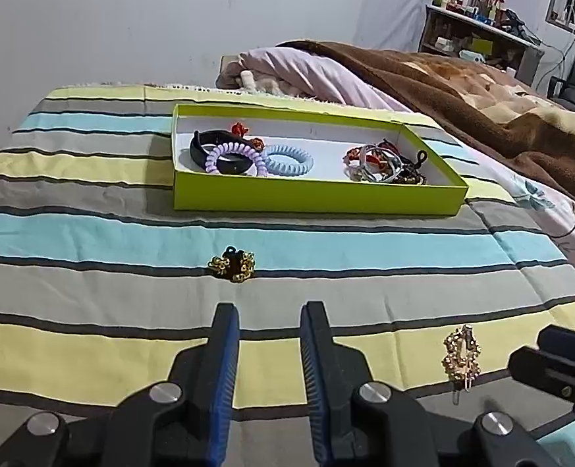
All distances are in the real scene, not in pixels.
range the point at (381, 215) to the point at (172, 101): 12 inches.
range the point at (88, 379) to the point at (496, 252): 14 inches.
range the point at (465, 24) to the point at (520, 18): 16 inches.
